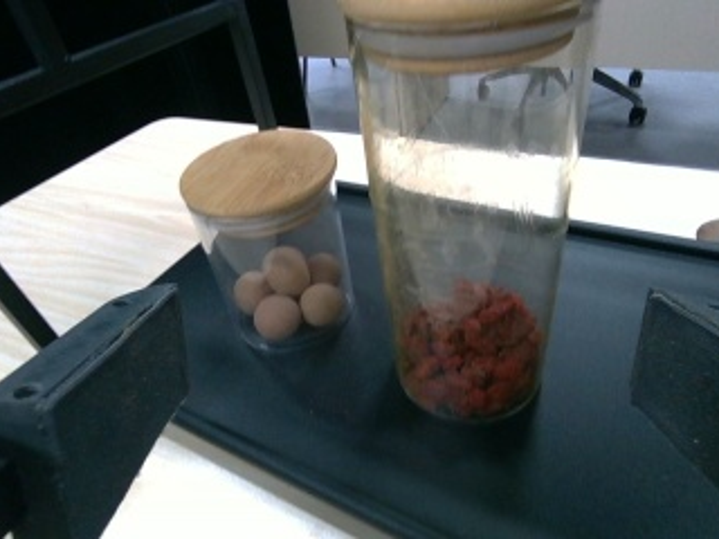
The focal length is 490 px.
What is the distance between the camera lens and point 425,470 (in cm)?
18.8

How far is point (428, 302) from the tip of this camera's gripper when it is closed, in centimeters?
5.5

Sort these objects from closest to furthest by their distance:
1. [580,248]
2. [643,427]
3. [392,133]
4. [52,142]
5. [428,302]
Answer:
[392,133] < [428,302] < [643,427] < [580,248] < [52,142]

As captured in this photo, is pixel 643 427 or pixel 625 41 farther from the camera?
pixel 625 41

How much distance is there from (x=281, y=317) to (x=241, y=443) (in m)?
0.057

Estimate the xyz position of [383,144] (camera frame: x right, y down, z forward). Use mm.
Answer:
(7, -34, 135)

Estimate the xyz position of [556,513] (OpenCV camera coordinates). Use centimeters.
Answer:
(6.9, 8.5, 16.9)

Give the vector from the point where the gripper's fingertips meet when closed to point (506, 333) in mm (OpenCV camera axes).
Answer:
(41, 15, 55)

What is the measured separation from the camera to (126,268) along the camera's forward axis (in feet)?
1.085

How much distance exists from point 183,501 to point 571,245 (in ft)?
0.760

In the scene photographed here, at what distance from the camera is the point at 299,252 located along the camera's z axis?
207 mm

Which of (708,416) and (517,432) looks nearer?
(708,416)

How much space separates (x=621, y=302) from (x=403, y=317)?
125 mm

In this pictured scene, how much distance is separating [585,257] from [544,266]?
0.128 metres

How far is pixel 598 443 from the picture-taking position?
0.186 metres

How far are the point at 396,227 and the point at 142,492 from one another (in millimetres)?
156

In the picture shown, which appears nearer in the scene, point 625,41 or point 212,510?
point 212,510

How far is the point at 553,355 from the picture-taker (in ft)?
0.721

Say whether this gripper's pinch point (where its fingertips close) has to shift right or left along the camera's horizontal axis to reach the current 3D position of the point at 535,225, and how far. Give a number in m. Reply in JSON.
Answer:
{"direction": "right", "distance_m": 0.042}

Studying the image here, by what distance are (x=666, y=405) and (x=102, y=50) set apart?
10.36 inches

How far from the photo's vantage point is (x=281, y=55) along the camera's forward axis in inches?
51.87

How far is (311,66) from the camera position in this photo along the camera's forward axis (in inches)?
104.63

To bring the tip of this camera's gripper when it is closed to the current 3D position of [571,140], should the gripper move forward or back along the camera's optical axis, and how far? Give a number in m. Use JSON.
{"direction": "forward", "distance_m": 0.021}

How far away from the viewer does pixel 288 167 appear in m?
0.204

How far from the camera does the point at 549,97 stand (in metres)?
0.119

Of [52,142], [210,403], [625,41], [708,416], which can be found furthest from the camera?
[625,41]

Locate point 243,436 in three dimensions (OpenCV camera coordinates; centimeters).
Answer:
(-4.9, 7.1, 20.8)
